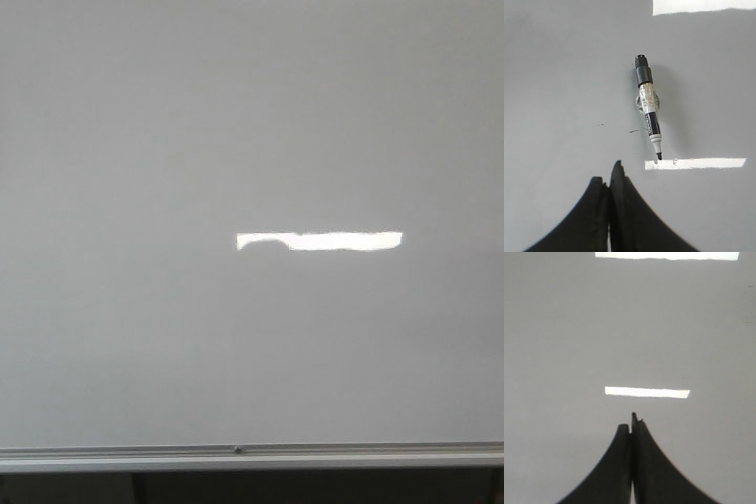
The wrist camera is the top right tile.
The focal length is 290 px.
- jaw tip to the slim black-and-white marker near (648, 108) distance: 25 cm
